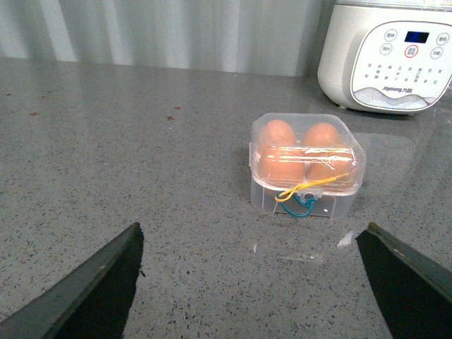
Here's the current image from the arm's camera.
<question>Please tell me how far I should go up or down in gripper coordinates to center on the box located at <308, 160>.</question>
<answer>down 4.2 centimeters</answer>
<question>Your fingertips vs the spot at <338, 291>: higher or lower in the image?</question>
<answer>higher</answer>
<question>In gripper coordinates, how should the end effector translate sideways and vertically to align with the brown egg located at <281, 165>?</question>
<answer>right 3.8 centimeters / down 4.3 centimeters</answer>
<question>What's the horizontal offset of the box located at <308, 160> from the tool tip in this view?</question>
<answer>right 6.3 centimeters</answer>
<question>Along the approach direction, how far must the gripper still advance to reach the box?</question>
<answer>about 13.8 centimeters</answer>
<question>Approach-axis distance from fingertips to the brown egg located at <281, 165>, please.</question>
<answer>about 13.1 centimeters</answer>
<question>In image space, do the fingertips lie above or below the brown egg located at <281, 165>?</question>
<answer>below</answer>
